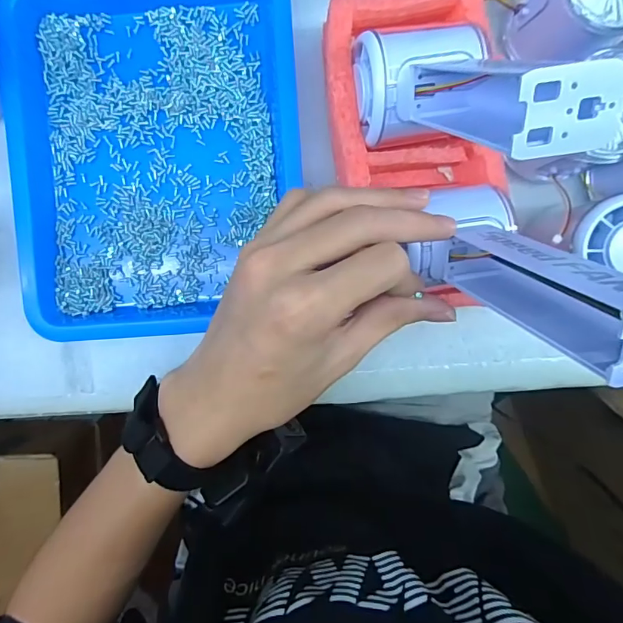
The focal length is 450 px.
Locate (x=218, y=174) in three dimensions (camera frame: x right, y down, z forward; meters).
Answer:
(-0.062, -0.090, 0.281)

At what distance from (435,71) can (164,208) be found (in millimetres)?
171

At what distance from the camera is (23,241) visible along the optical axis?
249 mm

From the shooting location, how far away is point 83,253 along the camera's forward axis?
276 mm

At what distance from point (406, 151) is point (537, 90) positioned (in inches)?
4.41

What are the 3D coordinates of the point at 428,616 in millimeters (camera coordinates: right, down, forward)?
(59, 162, 265)

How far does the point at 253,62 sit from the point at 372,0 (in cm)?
7.8

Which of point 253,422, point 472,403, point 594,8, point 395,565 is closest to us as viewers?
point 253,422

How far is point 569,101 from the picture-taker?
0.480 ft

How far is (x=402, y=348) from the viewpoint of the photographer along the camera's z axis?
1.023ft

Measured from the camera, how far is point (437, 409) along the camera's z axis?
520mm

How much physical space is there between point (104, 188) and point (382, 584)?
0.985ft

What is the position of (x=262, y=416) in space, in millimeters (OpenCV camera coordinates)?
(-25, 48, 213)

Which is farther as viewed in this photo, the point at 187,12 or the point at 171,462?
the point at 187,12

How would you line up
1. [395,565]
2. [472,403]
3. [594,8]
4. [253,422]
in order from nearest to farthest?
1. [253,422]
2. [594,8]
3. [395,565]
4. [472,403]

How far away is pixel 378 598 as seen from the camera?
28.0 centimetres

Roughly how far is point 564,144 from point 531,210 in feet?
0.552

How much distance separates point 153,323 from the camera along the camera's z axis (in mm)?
285

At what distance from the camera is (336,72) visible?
0.796 ft

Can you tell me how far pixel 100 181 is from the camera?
0.890ft

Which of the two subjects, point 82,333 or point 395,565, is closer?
point 82,333

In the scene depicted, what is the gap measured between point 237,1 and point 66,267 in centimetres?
20.2
